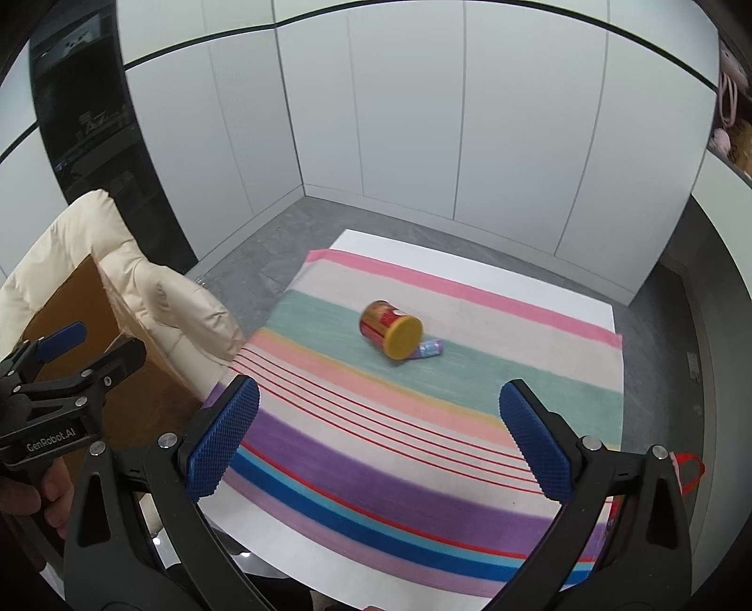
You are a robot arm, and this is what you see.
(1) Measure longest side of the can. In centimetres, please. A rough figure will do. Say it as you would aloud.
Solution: Eight centimetres.
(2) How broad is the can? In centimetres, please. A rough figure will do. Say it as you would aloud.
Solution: Five centimetres.
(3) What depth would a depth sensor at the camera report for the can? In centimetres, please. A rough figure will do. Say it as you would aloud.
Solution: Thirty-three centimetres.
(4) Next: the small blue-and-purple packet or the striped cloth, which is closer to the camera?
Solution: The striped cloth.
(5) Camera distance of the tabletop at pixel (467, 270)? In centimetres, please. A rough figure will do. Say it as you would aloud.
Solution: Forty-eight centimetres.
